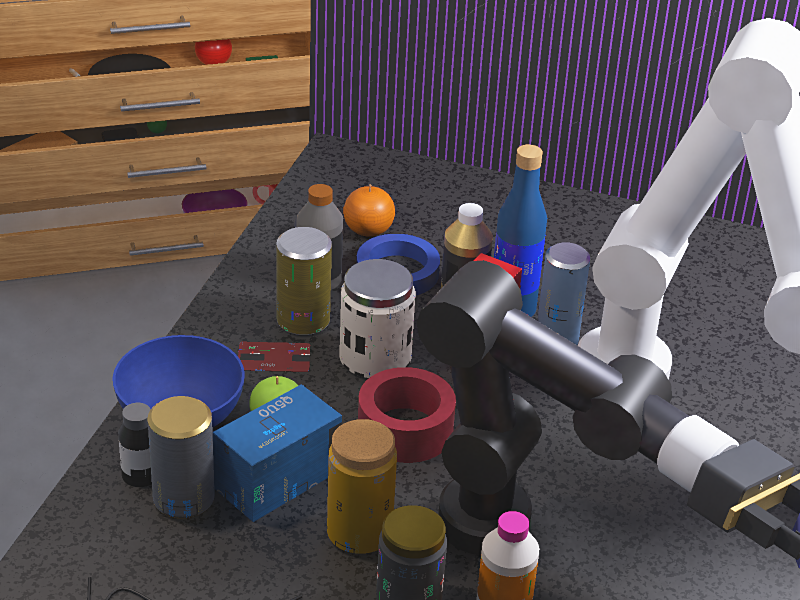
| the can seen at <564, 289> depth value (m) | 1.90 |
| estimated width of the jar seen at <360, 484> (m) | 0.07 |
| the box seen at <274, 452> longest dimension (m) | 0.16 |
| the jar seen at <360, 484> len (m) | 0.14 |
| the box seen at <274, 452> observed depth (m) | 1.68 |
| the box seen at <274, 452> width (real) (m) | 0.10 |
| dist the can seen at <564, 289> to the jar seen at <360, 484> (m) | 0.42 |
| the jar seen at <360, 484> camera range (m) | 1.61 |
